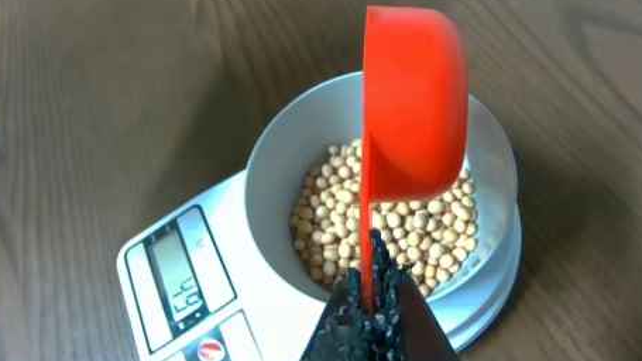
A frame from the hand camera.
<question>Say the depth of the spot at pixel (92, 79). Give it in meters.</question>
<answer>0.40 m</answer>
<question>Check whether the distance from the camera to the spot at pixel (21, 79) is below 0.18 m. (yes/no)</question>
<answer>no</answer>
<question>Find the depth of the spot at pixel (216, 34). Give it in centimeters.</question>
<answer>39 cm</answer>
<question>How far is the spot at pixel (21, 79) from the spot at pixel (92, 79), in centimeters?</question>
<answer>7 cm</answer>
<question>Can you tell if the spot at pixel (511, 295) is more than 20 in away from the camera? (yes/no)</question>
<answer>no</answer>
